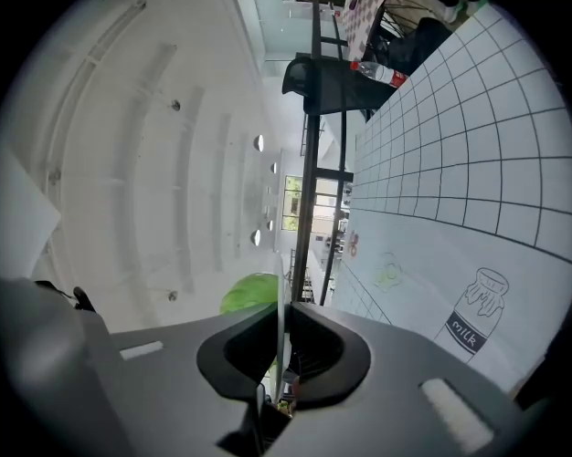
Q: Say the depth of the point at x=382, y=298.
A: 350 mm.
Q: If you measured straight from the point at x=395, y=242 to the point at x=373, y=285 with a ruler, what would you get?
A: 179 mm.
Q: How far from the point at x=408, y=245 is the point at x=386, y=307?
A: 197 mm.
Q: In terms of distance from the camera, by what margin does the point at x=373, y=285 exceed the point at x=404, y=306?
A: 159 mm.
